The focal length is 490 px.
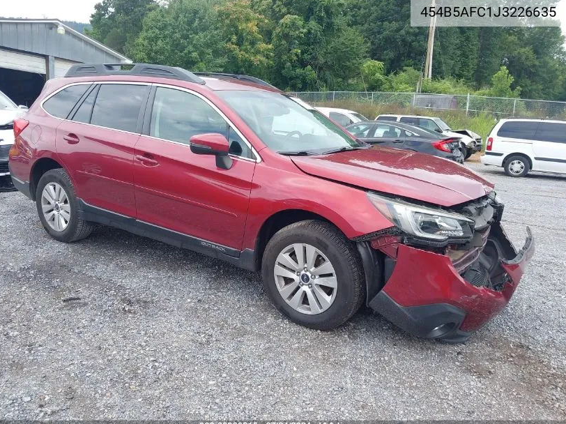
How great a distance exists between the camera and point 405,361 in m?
3.15

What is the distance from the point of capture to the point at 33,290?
393 cm

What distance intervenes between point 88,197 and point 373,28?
4334cm

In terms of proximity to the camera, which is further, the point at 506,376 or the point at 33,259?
the point at 33,259

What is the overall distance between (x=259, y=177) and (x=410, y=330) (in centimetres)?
147

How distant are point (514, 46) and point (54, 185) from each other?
58.7m

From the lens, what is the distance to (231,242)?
148 inches

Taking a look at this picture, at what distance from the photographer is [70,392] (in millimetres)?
2677

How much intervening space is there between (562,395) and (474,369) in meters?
0.49

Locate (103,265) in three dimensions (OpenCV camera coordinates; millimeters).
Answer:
(-1688, 501, 4554)

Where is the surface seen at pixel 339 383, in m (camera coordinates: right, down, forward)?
(0.33, 1.01, 2.86)

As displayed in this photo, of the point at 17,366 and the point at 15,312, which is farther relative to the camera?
the point at 15,312

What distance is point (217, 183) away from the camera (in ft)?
12.2

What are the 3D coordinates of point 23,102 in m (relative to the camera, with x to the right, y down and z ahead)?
(-12.54, -5.27, 23.35)

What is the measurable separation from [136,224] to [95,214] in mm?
574

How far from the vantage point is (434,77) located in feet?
126

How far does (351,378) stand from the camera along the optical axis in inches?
115

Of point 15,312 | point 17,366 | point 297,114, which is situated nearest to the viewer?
point 17,366

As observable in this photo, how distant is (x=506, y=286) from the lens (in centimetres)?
331

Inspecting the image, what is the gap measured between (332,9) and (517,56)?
28.6m

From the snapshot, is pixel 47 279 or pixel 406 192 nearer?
pixel 406 192

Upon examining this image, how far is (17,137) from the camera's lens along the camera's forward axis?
17.2 feet

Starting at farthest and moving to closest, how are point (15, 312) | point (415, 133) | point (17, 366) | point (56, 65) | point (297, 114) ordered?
point (56, 65) > point (415, 133) > point (297, 114) > point (15, 312) > point (17, 366)
